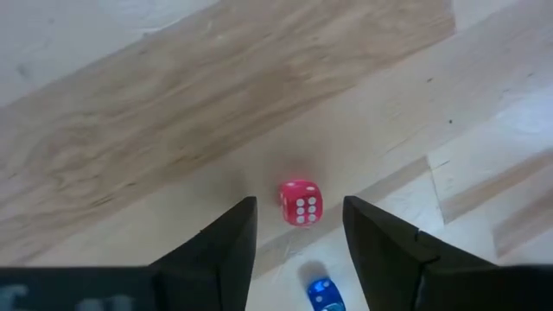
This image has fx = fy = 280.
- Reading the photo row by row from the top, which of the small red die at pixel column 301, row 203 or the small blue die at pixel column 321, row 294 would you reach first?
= the small red die
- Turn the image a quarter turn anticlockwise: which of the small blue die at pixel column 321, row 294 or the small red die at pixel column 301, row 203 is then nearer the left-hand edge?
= the small red die
